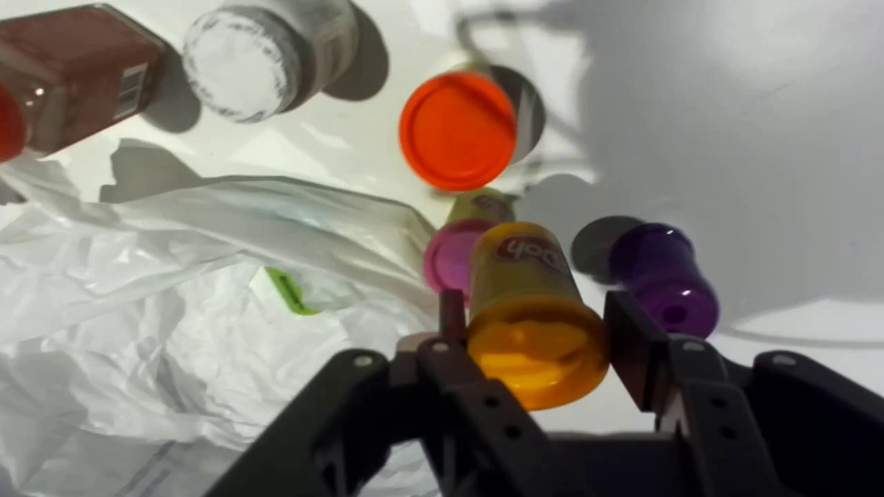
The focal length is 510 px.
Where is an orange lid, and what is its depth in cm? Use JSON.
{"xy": [458, 116], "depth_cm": 21.7}
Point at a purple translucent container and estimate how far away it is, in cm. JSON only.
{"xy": [655, 270], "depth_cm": 25.3}
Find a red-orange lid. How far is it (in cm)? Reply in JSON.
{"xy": [14, 128], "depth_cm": 19.8}
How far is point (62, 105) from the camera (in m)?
0.22
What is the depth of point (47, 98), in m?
0.21
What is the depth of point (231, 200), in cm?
27.2
